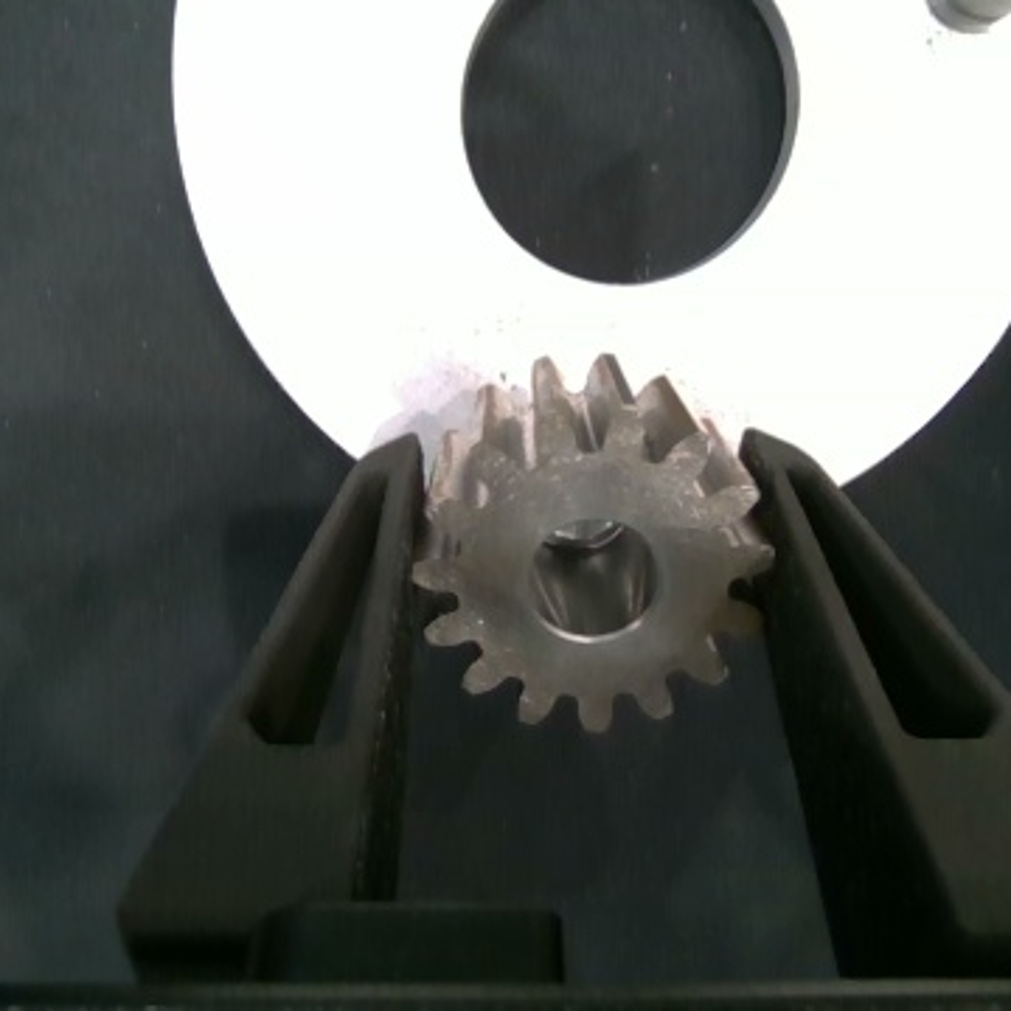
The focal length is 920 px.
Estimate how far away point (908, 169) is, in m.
0.14
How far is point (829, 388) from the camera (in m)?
0.15
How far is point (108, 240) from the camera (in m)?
0.15
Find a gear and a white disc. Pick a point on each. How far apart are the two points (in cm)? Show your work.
Gear: at (596, 543), depth ≈ 11.5 cm
White disc: at (827, 332), depth ≈ 14.3 cm
Offset across the image ≈ 5.1 cm
Depth offset = 14.3 − 11.5 = 2.8 cm
Total distance = √(offset across the image² + depth offset²) = √(5.1² + 2.8²) = 5.8 cm
